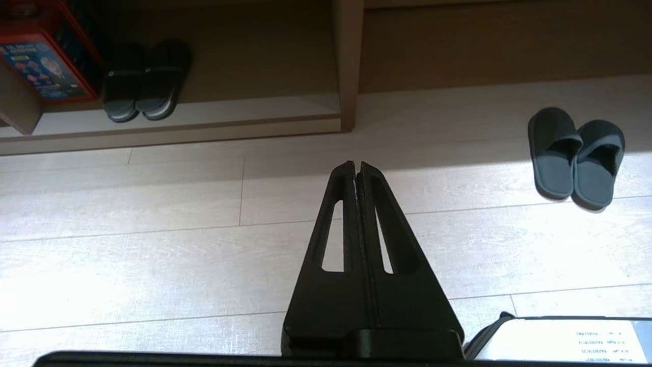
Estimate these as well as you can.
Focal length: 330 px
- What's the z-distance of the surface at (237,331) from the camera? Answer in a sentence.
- The image puts the surface at (237,331) at a depth of 654 millimeters.
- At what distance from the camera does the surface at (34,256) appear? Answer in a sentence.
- From where the picture was taken, the surface at (34,256) is about 742 millimeters away.
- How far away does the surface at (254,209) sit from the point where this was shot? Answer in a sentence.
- The camera is separated from the surface at (254,209) by 789 millimeters.
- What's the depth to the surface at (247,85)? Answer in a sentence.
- The range from the camera to the surface at (247,85) is 884 millimeters.
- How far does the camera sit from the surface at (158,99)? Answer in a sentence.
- The surface at (158,99) appears at a camera distance of 827 millimeters.
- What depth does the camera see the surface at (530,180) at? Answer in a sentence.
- From the look of it, the surface at (530,180) is 808 millimeters from the camera.
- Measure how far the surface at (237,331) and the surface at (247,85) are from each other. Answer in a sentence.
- Measured point to point, the surface at (237,331) and the surface at (247,85) are 604 millimeters apart.
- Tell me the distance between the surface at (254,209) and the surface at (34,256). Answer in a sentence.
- distance from the surface at (254,209) to the surface at (34,256) is roughly 505 millimeters
